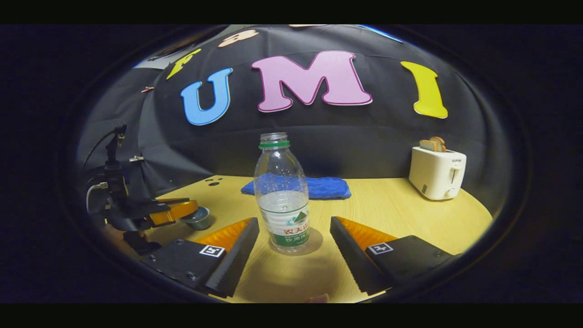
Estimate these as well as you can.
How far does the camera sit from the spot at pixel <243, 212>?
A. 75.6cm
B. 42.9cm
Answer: B. 42.9cm
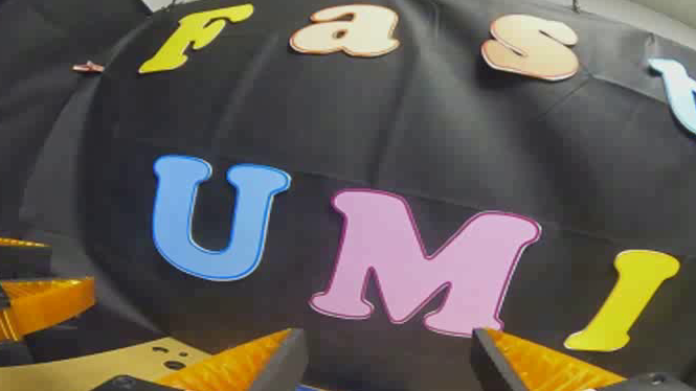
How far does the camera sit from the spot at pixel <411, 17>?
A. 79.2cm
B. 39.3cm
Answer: A. 79.2cm
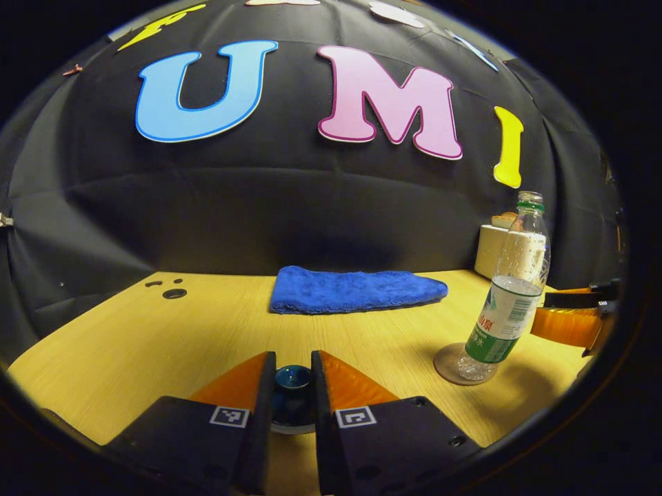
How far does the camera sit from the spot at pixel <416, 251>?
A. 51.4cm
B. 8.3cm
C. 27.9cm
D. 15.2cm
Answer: A. 51.4cm
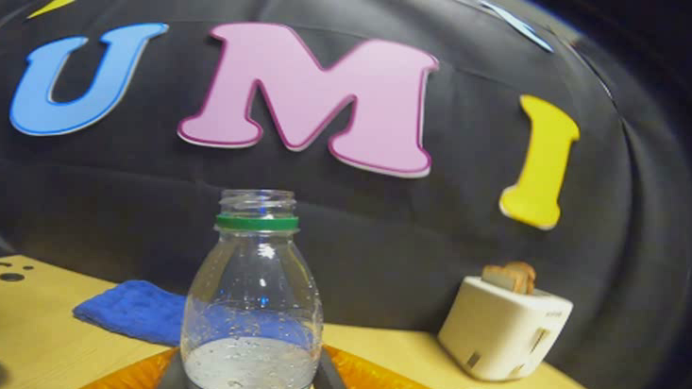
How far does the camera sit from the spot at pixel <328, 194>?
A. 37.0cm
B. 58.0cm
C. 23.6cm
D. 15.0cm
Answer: B. 58.0cm
